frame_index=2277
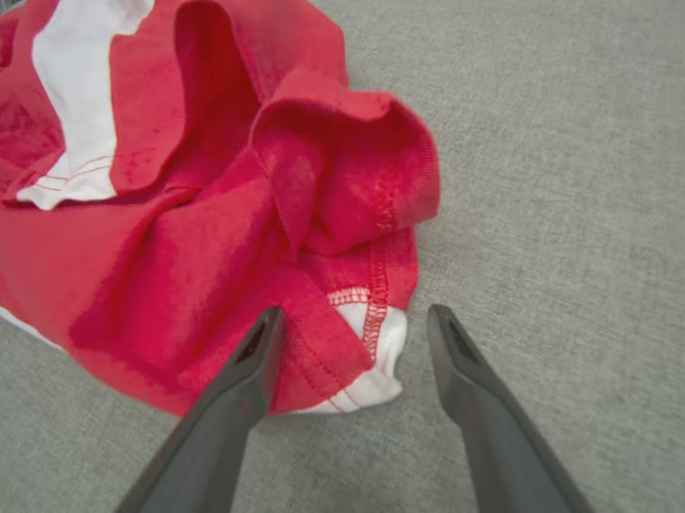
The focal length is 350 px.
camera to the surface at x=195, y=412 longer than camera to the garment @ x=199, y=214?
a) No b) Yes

a

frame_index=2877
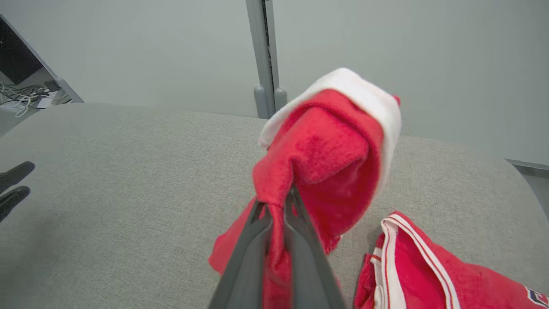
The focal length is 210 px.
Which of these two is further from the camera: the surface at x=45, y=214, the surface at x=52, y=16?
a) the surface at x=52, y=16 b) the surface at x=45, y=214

a

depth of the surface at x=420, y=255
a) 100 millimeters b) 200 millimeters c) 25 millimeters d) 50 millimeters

b

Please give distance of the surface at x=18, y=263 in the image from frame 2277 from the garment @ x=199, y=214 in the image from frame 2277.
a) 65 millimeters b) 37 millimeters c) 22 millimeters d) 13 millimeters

a

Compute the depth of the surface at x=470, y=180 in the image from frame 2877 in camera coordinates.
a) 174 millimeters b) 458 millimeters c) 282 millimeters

c

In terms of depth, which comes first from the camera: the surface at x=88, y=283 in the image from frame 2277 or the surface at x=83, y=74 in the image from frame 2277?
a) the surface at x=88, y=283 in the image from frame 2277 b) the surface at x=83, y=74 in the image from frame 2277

a

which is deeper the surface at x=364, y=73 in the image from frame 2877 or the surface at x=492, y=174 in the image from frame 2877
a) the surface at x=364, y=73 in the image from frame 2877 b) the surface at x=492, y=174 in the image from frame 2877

a

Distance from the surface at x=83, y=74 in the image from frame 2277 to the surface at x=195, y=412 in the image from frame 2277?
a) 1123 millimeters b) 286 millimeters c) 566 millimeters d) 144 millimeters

d

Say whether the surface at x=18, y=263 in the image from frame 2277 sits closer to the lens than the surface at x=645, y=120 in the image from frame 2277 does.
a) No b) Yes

b

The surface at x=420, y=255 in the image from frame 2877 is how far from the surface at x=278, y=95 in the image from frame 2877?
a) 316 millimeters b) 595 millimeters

b

